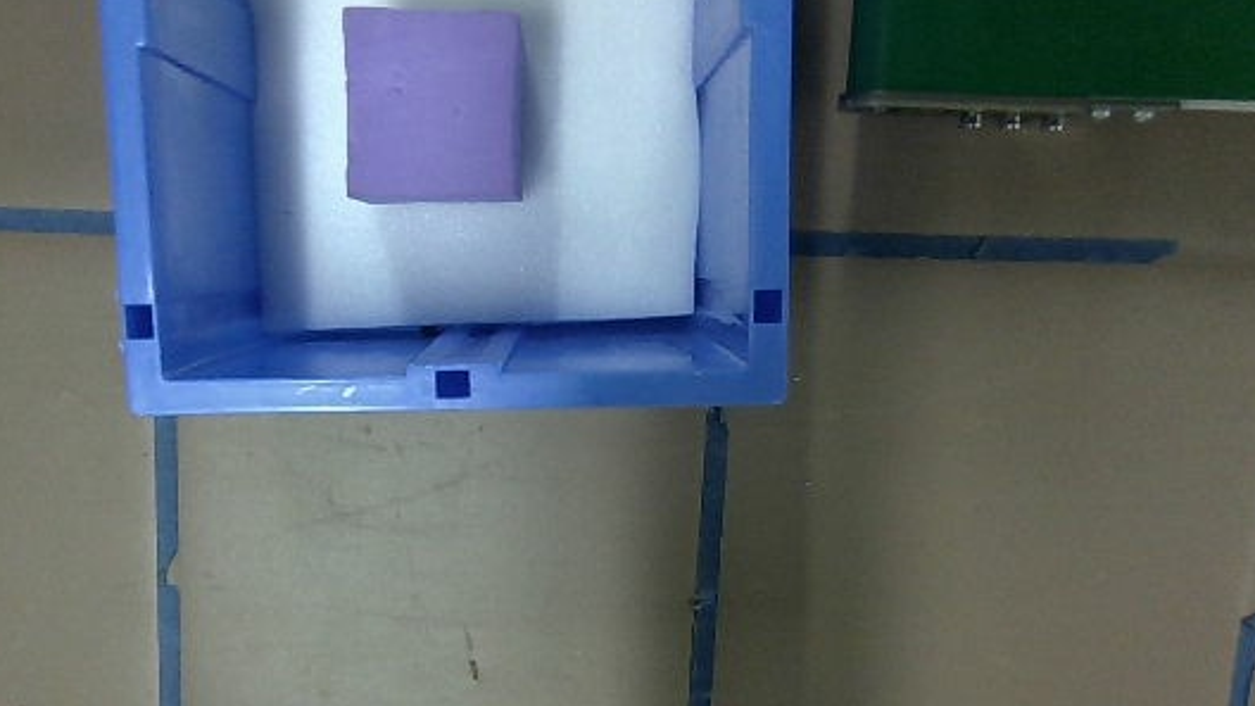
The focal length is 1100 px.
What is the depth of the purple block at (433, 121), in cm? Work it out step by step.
Real span: about 6.0 cm
Endpoints: (433, 13), (433, 200)
Span in the image = 200 - 13 = 187 px
Depth = focal length * real span / span in the image = 1100 * 6.0 / 187 = 35.3 cm
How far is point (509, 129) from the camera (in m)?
0.364
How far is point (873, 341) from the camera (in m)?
0.464
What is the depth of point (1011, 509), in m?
0.474
